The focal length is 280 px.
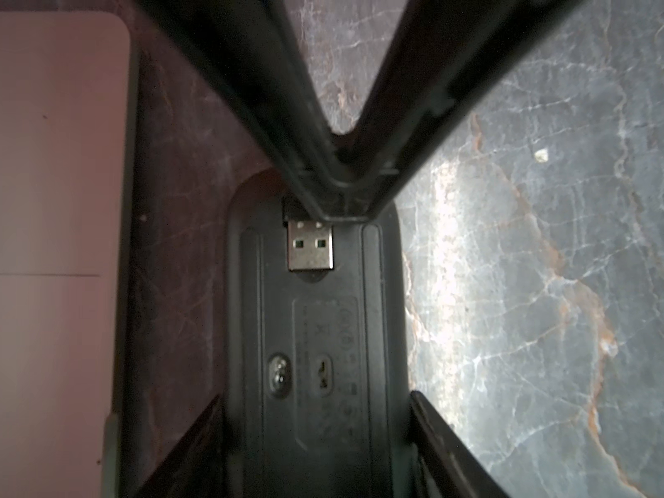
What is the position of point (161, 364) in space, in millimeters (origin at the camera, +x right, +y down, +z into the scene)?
(-61, 38, 96)

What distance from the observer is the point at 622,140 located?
10.9cm

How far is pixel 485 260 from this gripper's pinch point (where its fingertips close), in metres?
0.076

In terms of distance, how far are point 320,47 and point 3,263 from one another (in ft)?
0.428

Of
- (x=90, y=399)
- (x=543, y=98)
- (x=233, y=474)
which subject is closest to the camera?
(x=233, y=474)

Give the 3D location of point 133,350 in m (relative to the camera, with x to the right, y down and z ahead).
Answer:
(-0.071, 0.034, 0.096)

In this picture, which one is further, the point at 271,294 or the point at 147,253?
the point at 147,253

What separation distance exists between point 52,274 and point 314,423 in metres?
0.096

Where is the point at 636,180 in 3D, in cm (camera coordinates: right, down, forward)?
(11.2, -2.4, 10.8)

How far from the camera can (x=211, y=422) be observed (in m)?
0.071

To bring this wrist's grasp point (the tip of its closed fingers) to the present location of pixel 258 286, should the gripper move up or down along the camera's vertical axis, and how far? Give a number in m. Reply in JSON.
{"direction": "up", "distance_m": 0.040}

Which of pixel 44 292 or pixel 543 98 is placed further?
pixel 543 98

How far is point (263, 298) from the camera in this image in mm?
74

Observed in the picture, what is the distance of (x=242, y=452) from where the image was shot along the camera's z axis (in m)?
0.070

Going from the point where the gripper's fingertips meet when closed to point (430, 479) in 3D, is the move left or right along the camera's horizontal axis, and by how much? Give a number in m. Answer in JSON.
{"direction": "right", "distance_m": 0.026}

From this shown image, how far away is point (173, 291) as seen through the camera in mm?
98

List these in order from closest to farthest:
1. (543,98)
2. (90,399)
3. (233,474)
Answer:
(233,474) → (90,399) → (543,98)

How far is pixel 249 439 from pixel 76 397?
63 millimetres

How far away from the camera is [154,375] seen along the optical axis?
0.096m

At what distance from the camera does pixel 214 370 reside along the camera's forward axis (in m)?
0.097

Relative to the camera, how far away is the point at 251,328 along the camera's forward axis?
73 millimetres

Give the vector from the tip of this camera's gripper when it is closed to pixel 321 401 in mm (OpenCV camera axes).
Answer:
(2, -13, -23)

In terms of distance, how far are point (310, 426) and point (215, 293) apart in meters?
0.053

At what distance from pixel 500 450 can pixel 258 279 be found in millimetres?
101

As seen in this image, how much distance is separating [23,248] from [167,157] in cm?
5.4

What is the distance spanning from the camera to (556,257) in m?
0.106
